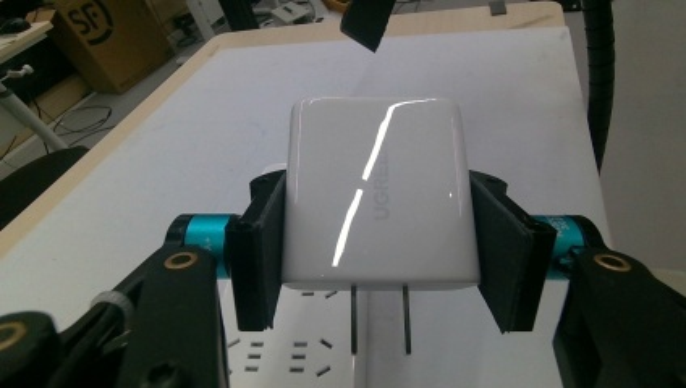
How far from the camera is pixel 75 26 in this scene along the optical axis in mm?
2007

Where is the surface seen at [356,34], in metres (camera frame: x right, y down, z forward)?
(0.007, -0.088, 0.193)

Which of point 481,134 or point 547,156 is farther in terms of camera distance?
point 481,134

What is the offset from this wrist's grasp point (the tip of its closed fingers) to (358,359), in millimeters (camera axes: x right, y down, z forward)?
(-2, 80, 72)

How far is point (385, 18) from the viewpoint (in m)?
0.189

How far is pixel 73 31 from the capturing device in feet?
6.609

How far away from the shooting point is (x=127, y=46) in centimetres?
227.7

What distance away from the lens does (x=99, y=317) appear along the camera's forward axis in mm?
62

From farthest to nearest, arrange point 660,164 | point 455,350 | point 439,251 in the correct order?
point 660,164, point 455,350, point 439,251

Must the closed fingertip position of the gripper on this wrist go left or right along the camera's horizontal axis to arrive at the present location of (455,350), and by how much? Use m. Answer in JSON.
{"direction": "right", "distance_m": 0.054}

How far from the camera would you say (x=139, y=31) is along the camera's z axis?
92.04 inches

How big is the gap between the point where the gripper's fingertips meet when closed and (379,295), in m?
0.131

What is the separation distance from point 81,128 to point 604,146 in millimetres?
2541

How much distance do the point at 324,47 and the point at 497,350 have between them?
1.446ft

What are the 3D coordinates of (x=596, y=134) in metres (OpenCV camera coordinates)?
(0.200, -0.047, 0.276)

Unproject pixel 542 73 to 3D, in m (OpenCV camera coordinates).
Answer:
(0.201, -0.122, 0.352)

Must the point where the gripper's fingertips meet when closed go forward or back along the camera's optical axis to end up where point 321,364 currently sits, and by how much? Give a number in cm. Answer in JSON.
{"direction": "forward", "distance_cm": 6.6}

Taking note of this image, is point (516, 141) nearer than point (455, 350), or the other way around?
point (455, 350)

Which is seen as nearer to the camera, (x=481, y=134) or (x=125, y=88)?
(x=481, y=134)

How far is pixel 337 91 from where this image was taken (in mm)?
412

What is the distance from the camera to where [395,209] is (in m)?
0.085

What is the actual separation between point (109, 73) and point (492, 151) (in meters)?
2.612

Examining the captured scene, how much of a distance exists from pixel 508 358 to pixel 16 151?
2.534 meters

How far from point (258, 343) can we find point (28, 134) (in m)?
2.458

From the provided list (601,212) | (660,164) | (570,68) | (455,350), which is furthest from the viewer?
(660,164)

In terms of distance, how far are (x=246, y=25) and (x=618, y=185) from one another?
1375 mm

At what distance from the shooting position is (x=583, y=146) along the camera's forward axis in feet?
0.911
